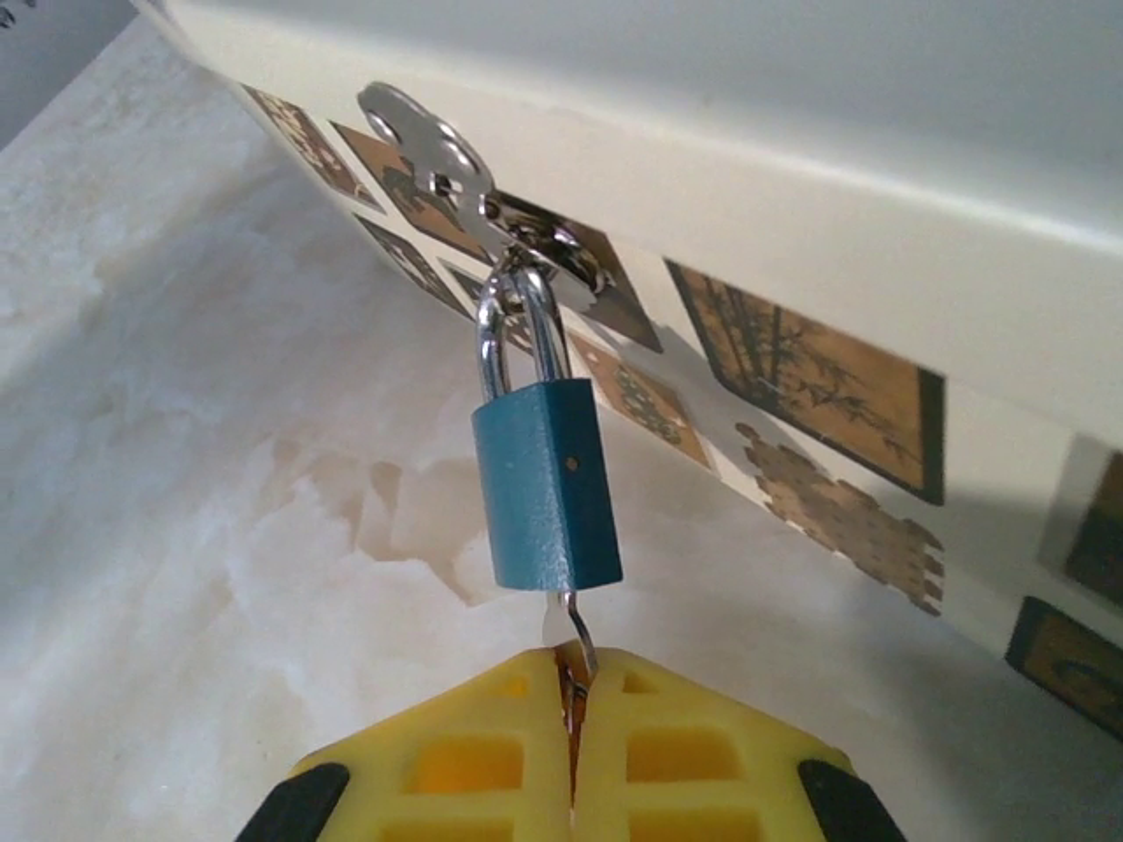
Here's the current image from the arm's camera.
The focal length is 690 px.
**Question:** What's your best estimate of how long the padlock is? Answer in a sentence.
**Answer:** My estimate is 41 mm.

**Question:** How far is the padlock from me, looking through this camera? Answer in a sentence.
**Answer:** The padlock sits about 78 mm away.

